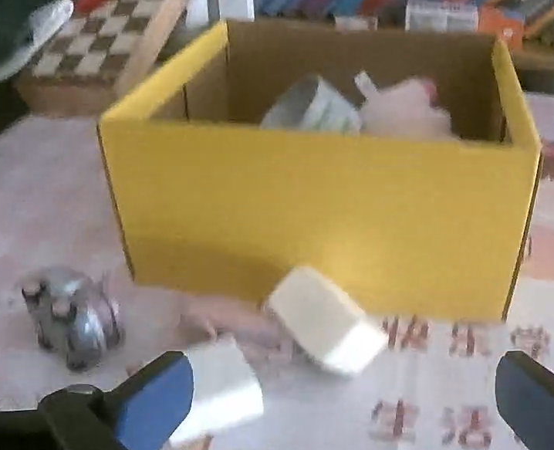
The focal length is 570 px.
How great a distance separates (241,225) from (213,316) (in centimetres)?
5.3

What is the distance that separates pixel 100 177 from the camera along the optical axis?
0.497 m

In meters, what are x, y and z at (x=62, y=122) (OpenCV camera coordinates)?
(-0.239, -0.112, 0.601)

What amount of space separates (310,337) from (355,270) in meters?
0.056

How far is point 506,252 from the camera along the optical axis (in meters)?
0.292

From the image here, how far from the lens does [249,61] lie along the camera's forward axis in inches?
19.17

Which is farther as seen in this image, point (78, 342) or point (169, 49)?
point (169, 49)

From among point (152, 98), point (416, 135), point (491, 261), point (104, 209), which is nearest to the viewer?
point (491, 261)

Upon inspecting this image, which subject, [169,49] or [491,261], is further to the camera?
[169,49]

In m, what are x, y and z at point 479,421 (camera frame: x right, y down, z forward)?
(0.101, 0.101, 0.269)

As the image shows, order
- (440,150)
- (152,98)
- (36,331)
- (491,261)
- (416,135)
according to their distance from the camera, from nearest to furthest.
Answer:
(440,150) < (491,261) < (36,331) < (152,98) < (416,135)

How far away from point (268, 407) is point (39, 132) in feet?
1.428

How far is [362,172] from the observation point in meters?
0.284

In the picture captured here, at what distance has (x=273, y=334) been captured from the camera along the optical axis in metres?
0.303

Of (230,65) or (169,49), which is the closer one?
(230,65)

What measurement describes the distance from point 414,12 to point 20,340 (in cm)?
55.6

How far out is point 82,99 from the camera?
0.597 m

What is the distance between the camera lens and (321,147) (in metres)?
0.282

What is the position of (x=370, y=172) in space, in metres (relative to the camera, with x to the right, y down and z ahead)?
(0.046, -0.026, 0.283)

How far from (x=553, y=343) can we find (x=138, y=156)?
0.861ft

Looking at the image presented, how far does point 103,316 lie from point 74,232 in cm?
14.3

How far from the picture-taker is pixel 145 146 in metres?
0.309

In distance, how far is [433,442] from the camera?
0.859 feet
